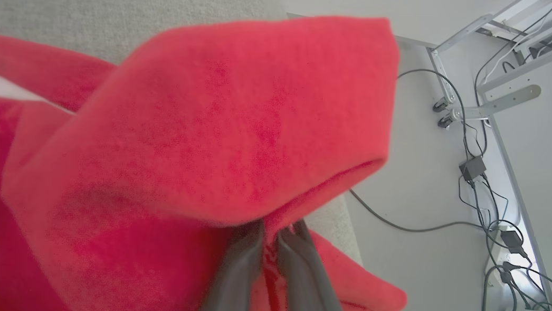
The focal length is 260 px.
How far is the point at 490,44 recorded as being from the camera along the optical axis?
3.568 ft

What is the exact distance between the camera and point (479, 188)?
80.5 cm

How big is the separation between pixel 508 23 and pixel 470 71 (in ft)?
1.244

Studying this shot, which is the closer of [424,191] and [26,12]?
[26,12]

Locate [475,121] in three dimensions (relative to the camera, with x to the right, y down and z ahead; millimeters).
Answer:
(667, -113, 888)

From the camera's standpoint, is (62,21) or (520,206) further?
(520,206)

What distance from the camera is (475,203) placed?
0.776 m

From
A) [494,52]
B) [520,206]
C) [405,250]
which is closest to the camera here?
[405,250]

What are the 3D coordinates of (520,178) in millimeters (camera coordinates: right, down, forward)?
(732, 70, 790)

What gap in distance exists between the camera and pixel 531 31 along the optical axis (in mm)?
1122

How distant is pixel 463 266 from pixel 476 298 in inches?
3.35

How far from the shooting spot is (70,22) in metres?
0.126

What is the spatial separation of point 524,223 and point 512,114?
13.15 inches

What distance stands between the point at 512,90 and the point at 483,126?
0.137 meters

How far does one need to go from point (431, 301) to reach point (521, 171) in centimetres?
50.2

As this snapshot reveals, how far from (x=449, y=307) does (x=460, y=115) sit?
55.5cm

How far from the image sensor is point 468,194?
2.532 ft

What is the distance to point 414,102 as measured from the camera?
2.583 ft

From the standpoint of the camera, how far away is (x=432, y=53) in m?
0.865

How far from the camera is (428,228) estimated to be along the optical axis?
67.2 cm

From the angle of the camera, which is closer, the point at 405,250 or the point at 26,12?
the point at 26,12

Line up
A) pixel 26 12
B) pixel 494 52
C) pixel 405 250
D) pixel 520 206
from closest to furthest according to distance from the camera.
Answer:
pixel 26 12 < pixel 405 250 < pixel 520 206 < pixel 494 52

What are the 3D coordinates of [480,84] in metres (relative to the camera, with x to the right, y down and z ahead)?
(0.724, -0.251, 0.938)
